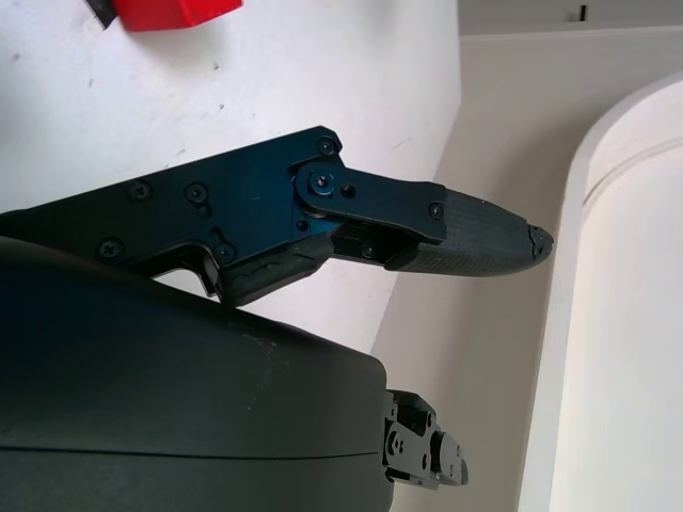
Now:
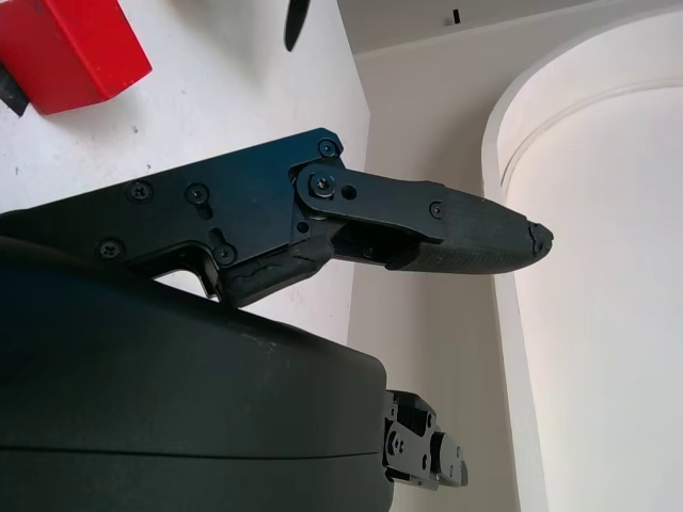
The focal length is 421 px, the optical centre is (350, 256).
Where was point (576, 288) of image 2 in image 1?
[637, 335]
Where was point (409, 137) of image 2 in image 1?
[496, 133]
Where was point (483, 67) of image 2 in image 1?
[598, 75]
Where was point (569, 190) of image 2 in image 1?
[659, 228]
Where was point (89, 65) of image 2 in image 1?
out of view
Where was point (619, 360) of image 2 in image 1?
[666, 423]
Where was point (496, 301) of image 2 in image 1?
[545, 326]
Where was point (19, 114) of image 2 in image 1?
[105, 26]
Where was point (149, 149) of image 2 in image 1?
[226, 89]
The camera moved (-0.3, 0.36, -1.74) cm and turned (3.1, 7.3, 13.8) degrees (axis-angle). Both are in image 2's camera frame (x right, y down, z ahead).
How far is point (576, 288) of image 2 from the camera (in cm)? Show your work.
Match in image 1: (637, 335)
Lens distortion: small
With the camera's turn undone = (637, 335) rotated by (-3.1, -7.3, -13.8) degrees = (578, 292)
Shift in y = 292 - 288 = 4 px, too small to triangulate
Depth by eye: about 78.2 cm
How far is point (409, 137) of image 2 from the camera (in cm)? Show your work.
Match in image 1: (496, 133)
Lens distortion: small
With the camera's turn undone = (496, 133) rotated by (-3.1, -7.3, -13.8) degrees = (408, 137)
Shift in x = 408 - 409 = -1 px, too small to triangulate
Depth by eye: about 108.3 cm
